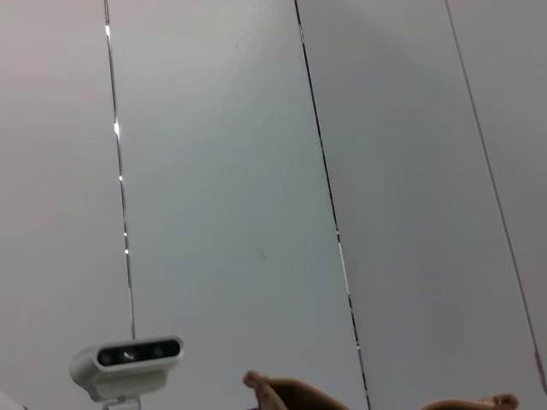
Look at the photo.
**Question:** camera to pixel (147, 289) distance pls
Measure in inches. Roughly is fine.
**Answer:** It's about 33 inches away.

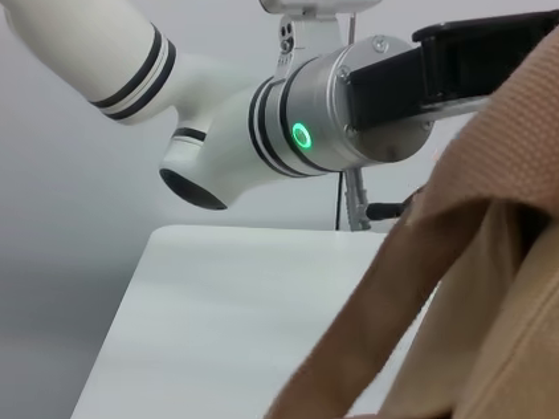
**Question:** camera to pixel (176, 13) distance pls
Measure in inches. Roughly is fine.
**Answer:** It's about 29 inches away.

